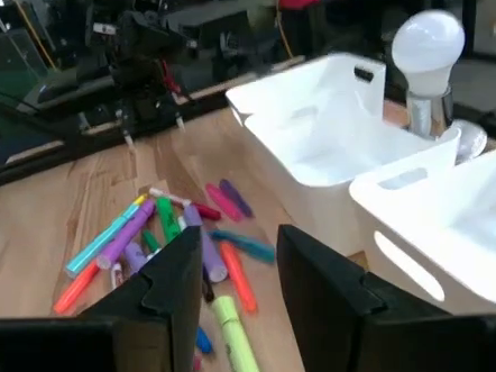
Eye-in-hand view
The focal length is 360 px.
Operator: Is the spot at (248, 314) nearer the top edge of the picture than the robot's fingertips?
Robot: No.
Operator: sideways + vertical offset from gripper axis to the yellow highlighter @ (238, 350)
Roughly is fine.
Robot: 0.01 m to the right; 0.14 m down.
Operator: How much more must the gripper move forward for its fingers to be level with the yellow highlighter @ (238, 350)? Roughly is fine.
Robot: 0.10 m.
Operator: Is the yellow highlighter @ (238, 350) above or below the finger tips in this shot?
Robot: Below.
